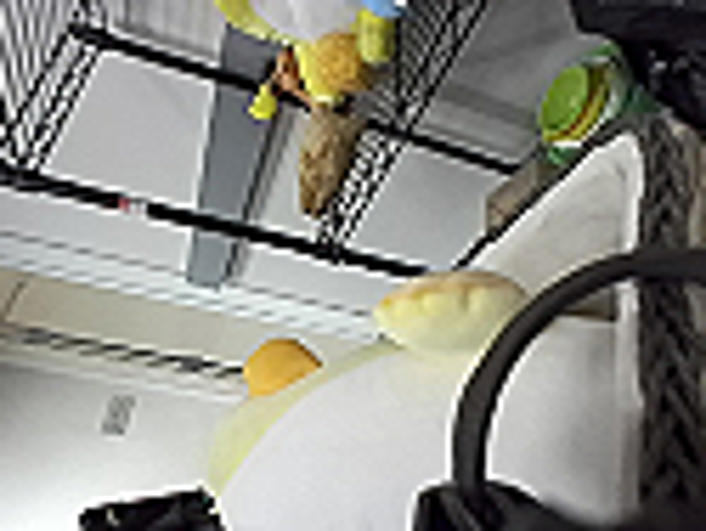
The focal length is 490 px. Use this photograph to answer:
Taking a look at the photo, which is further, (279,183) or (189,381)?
(189,381)

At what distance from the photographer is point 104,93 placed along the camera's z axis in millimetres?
1094

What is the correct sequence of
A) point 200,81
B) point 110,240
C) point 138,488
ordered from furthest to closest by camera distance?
point 138,488
point 110,240
point 200,81

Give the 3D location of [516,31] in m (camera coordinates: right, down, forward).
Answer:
(0.297, -0.424, 0.875)

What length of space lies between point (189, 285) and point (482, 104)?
4.028ft

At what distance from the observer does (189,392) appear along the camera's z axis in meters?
2.90

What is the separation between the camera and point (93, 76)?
105.1 cm

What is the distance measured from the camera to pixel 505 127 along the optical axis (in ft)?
3.50

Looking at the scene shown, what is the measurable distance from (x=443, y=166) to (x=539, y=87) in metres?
0.29

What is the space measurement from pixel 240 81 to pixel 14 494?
96.43 inches

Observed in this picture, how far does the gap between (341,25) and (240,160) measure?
55.1 centimetres

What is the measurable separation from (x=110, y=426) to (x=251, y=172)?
6.917 feet

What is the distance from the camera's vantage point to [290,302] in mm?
1861

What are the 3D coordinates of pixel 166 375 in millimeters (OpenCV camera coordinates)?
(-1040, 620, 2842)

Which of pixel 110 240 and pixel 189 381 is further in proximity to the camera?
pixel 189 381

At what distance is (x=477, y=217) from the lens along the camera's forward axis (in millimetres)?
1342

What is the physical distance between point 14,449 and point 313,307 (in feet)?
5.82

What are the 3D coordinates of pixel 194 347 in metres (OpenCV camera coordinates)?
(-0.903, 0.473, 2.907)

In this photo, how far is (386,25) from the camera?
0.62 meters

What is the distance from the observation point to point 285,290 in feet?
5.96

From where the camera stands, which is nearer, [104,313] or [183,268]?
[183,268]

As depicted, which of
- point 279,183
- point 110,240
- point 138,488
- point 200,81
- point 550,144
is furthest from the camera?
point 138,488

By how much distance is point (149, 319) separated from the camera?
2.87 m
